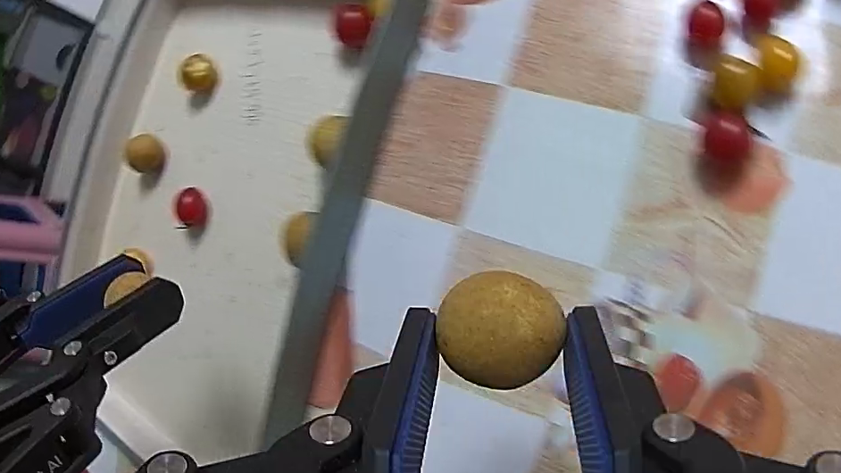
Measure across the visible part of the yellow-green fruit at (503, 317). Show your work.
True size ≈ 2.5 cm
Opposite edges: (480, 385), (518, 274)
Size in pixels = √((518 - 480)² + (385 - 274)²) = 117 px
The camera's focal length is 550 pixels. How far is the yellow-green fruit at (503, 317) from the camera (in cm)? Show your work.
Depth = focal length · true size / size in pixels = 550 · 2.5 / 117 = 11.8 cm
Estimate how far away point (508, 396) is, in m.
0.22
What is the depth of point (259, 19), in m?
0.29
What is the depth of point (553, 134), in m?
0.23
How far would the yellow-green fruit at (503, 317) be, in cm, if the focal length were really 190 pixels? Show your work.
Depth = focal length · true size / size in pixels = 190 · 2.5 / 117 = 4.1 cm
